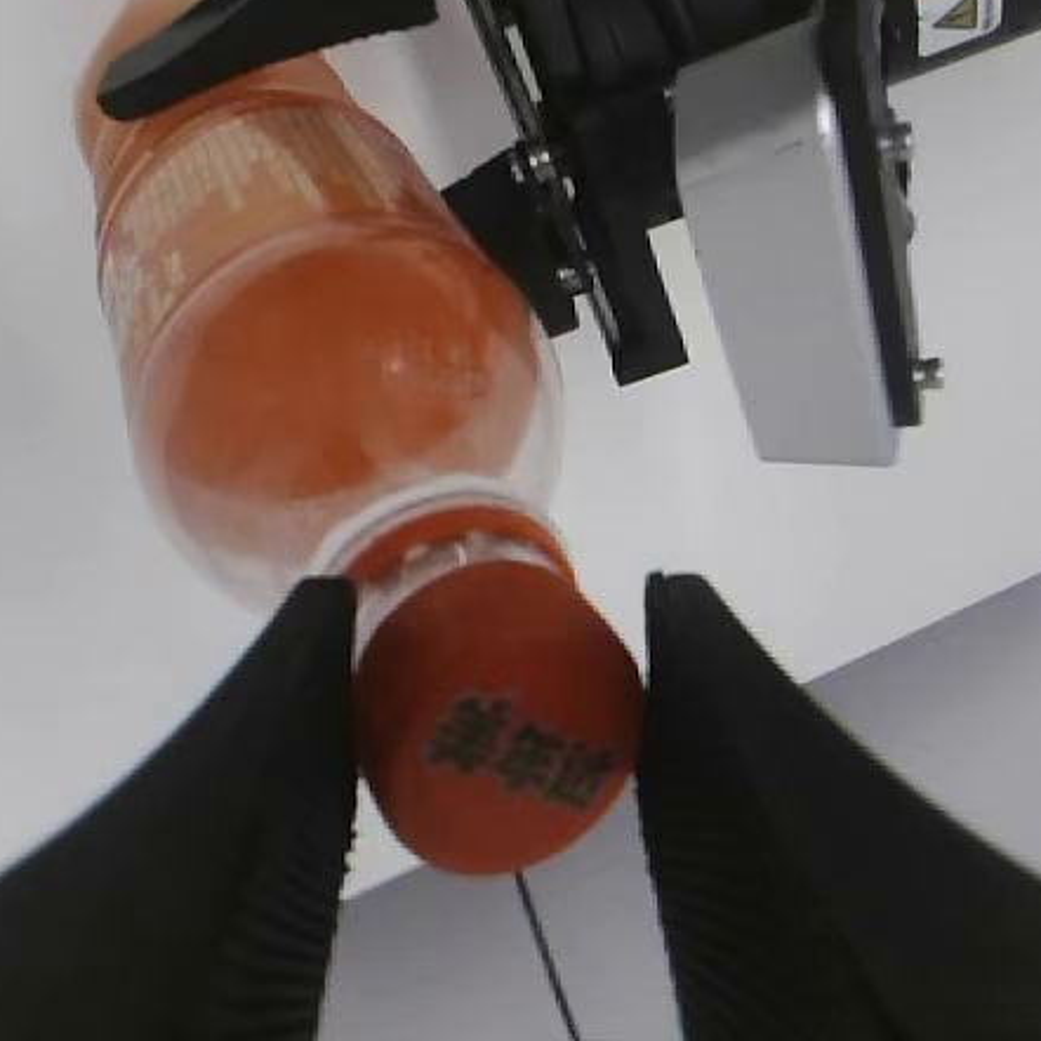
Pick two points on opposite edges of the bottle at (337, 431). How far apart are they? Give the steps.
Actual size: about 6.1 cm
Opposite edges: (189, 540), (522, 297)
Size in the image = sqrt((522 - 189)^2 + (540 - 297)^2) = 412 px
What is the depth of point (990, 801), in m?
0.584
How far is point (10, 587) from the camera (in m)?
0.377
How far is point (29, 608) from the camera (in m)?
0.384
